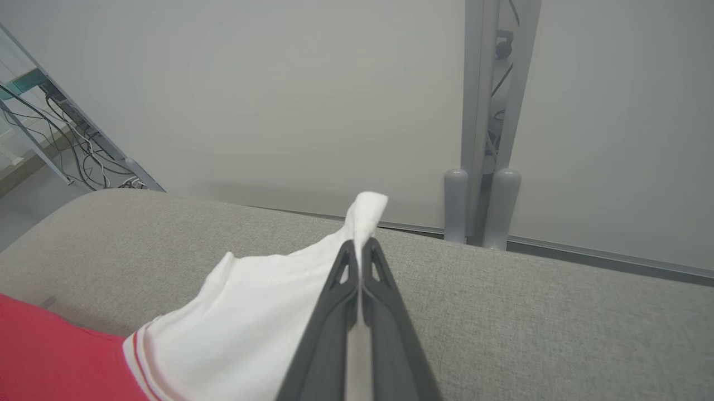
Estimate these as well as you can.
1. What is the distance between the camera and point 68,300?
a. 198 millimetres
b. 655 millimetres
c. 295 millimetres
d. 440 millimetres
c.
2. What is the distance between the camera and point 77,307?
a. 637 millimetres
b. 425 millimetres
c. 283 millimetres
c.
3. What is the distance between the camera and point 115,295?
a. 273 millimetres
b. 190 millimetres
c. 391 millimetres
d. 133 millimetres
a.
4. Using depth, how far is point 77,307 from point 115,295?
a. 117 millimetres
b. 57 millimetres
b.
